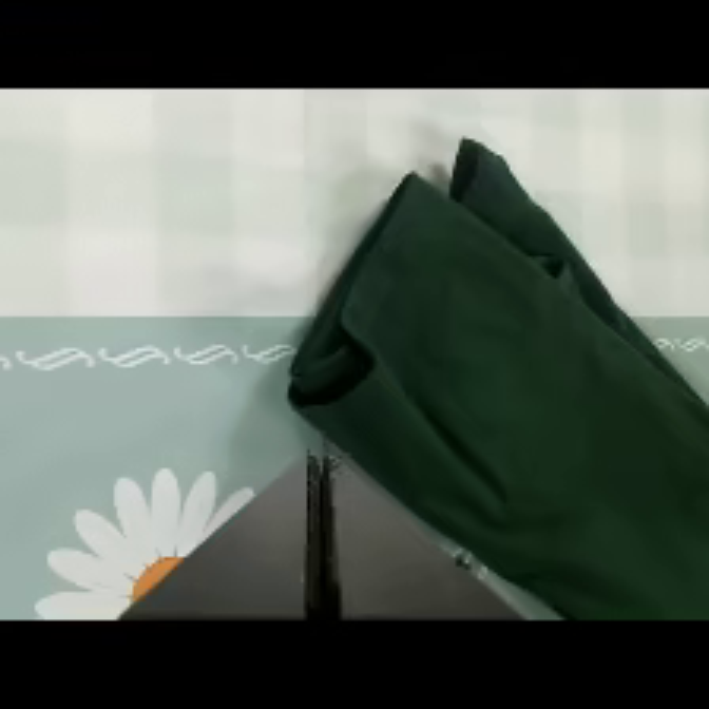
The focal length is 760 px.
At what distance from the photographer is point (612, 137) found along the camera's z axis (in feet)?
1.57

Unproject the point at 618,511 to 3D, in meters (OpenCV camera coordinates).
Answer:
(0.165, 0.083, 0.436)

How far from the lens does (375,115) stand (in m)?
0.40

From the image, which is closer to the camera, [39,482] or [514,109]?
[39,482]

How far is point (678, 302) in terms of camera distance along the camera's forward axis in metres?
0.50

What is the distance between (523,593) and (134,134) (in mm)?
319

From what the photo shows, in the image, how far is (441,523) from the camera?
393 millimetres

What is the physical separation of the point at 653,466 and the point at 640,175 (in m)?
0.19

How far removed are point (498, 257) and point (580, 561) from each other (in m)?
0.17

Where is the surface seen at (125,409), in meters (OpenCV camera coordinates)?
(-0.092, 0.019, 0.341)

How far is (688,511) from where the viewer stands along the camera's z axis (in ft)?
1.48

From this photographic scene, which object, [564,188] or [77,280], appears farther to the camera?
[564,188]

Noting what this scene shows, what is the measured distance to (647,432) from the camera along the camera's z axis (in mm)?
441

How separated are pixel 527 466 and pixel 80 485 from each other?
0.23 metres

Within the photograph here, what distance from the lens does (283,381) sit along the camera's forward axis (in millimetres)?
375

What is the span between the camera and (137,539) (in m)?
0.34

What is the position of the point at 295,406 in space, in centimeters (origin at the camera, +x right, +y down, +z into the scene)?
(-1.7, 1.9, 36.7)

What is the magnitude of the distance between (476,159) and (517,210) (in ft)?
0.12

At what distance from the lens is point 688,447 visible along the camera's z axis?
44.4 centimetres

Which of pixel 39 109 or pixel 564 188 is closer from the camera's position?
pixel 39 109

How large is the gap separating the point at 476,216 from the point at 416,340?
0.258ft
